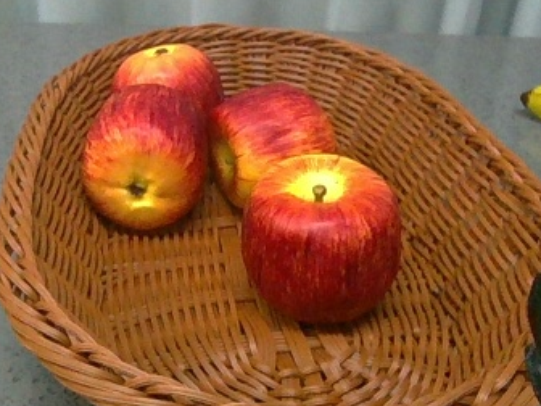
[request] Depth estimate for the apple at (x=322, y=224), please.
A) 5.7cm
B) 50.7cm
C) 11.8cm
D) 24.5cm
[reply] D)
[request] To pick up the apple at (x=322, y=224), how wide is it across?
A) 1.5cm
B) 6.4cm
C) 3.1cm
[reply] B)
